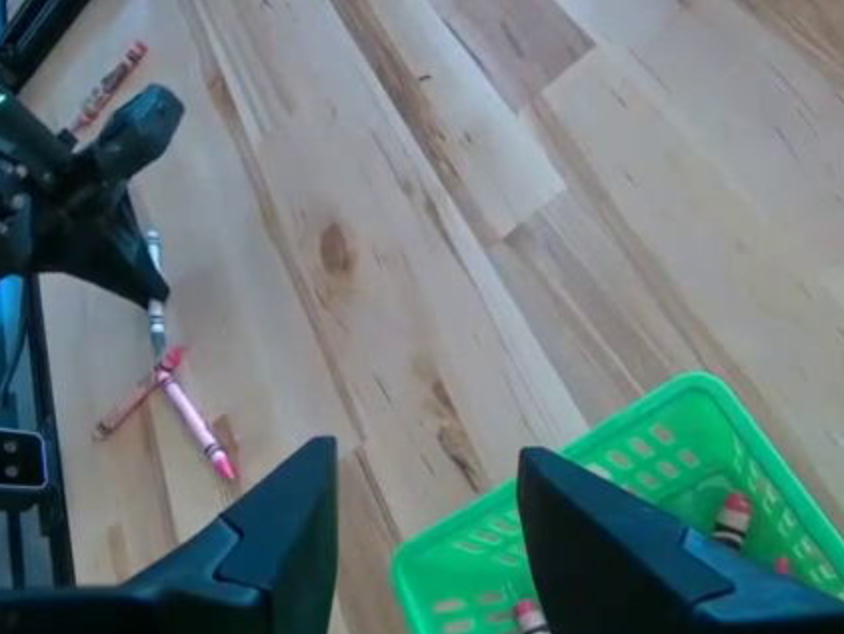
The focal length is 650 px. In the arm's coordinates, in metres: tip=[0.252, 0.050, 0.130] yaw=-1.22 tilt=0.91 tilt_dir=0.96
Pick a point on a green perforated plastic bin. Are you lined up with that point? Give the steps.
Green perforated plastic bin: at (693, 497)
Going straight down, the gripper lands at: (669, 531)
Offset right in the picture ≈ 0.009 m
Offset up in the picture ≈ 0.010 m
Picture right, in the arm's axes = (cos(yaw), sin(yaw)) = (cos(-1.22), sin(-1.22)) = (0.344, -0.939)
Picture up, in the arm's axes = (-sin(yaw), cos(yaw)) = (0.939, 0.344)
Move = offset right × picture right + offset up × picture up = 0.009 × (0.344, -0.939) + 0.010 × (0.939, 0.344) = (0.012, -0.005) m
Goal = tip + move = (0.252, 0.050) + (0.012, -0.005) = (0.264, 0.045) m
Distance to move = √(0.012² + (-0.005)²) = 0.013 m
Lined up (within 0.02 m)? 0.013 < 0.02, so yes
